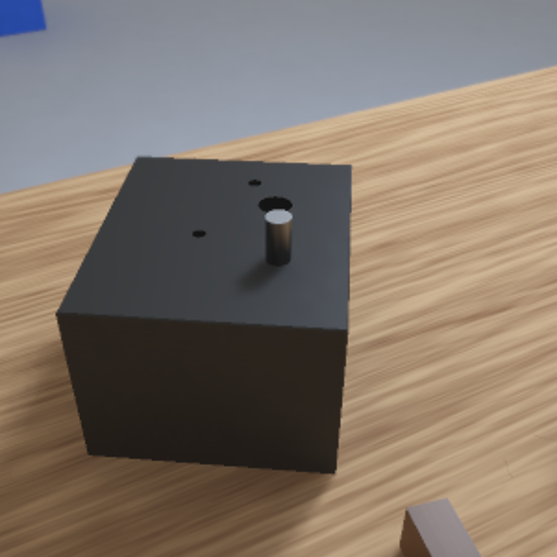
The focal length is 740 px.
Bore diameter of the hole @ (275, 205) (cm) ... 1.3 centimeters
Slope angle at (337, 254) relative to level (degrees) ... 0 deg
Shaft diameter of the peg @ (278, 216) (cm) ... 0.9 centimeters
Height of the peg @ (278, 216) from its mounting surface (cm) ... 1.7 centimeters
